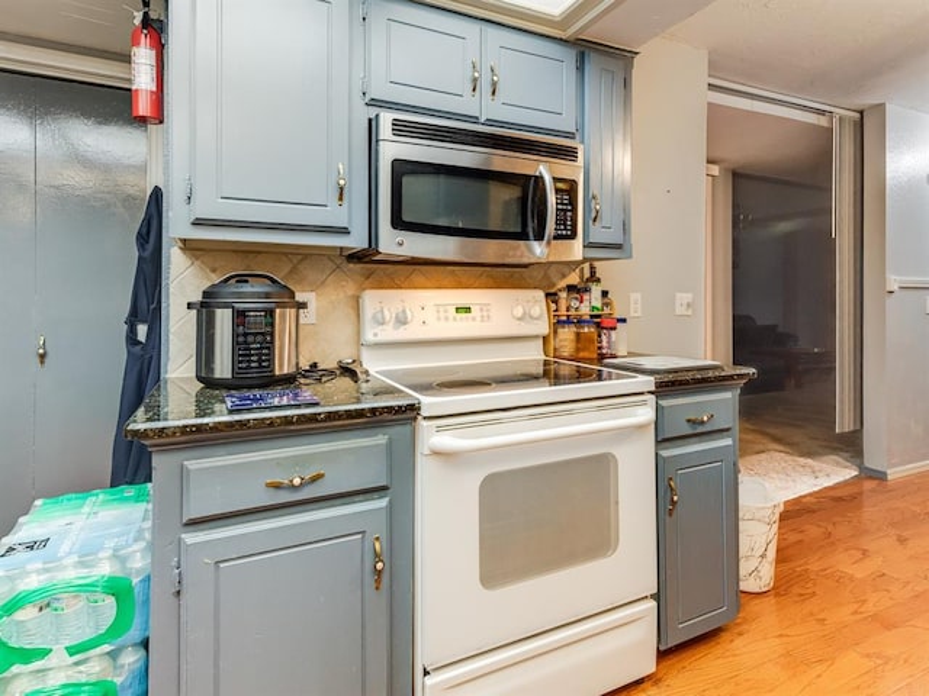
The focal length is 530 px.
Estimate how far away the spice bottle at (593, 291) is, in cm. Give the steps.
Endpoints: (590, 262), (597, 313)
Actual size ≈ 21.2 cm
Size in the image = √((597 - 590)² + (313 - 262)²) = 51 px
Distance = focal length × actual size / size in the image = 530 × 21.2 / 51 = 220.3 cm
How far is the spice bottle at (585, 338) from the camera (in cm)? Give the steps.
Endpoints: (588, 318), (588, 363)
Actual size ≈ 17.8 cm
Size in the image = 363 - 318 = 45 px
Distance = focal length × actual size / size in the image = 530 × 17.8 / 45 = 209.6 cm
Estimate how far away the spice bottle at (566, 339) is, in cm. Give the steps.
Endpoints: (566, 318), (565, 359)
Actual size ≈ 16.7 cm
Size in the image = √((566 - 565)² + (359 - 318)²) = 41 px
Distance = focal length × actual size / size in the image = 530 × 16.7 / 41 = 215.9 cm
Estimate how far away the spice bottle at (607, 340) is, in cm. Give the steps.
Endpoints: (607, 317), (607, 358)
Actual size ≈ 16.9 cm
Size in the image = 358 - 317 = 41 px
Distance = focal length × actual size / size in the image = 530 × 16.9 / 41 = 218.5 cm
